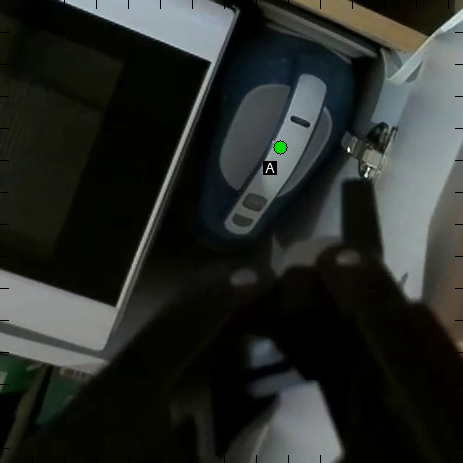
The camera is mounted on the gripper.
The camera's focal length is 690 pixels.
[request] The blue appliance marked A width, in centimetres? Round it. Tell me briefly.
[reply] About 10 cm across.
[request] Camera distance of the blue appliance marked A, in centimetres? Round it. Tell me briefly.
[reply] That's 61 cm.
